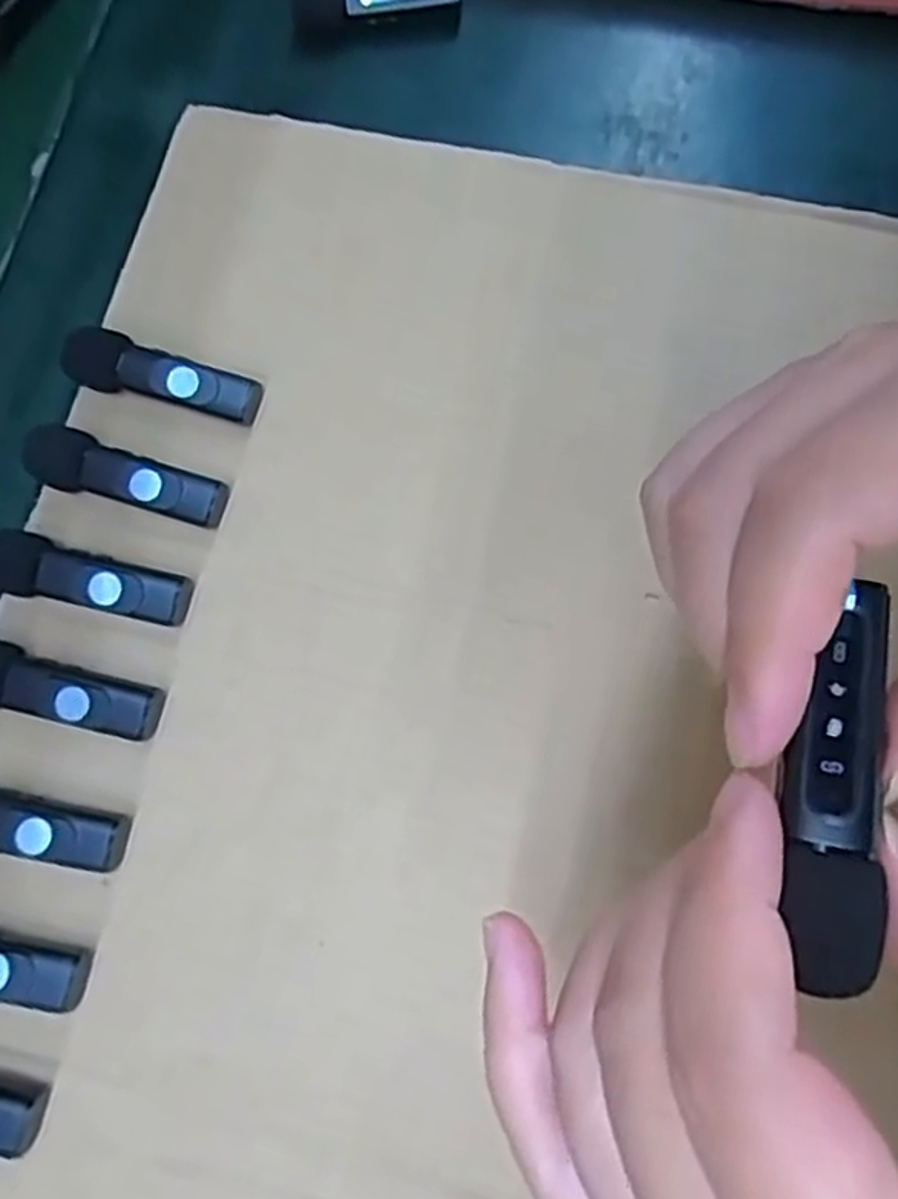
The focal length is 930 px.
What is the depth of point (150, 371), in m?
0.299
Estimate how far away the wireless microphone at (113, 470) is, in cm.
29.8
